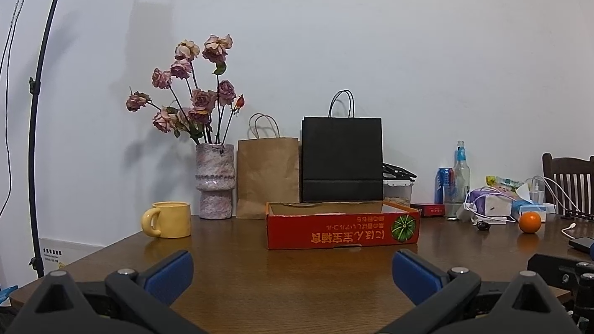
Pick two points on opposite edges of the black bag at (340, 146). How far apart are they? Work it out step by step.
True size ≈ 25.3 cm
Endpoints: (301, 146), (382, 146)
Apparent size = 382 - 301 = 81 px
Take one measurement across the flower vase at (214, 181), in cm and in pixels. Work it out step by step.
True size ≈ 12.7 cm
Endpoints: (195, 181), (235, 181)
Apparent size = 235 - 195 = 40 px
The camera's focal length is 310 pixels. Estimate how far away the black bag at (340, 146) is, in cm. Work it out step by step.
Distance from the camera = focal length × true size / apparent size = 310 × 25.3 / 81 = 96.8 cm
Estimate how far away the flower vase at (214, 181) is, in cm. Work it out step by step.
Distance from the camera = focal length × true size / apparent size = 310 × 12.7 / 40 = 98.4 cm
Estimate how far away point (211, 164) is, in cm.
93.9
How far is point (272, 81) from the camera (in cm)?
105.8
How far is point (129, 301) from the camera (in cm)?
7.3
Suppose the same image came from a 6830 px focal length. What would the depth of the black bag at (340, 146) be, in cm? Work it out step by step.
Distance from the camera = focal length × true size / apparent size = 6830 × 25.3 / 81 = 2133.3 cm
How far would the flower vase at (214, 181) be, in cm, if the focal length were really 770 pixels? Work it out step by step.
Distance from the camera = focal length × true size / apparent size = 770 × 12.7 / 40 = 244.5 cm
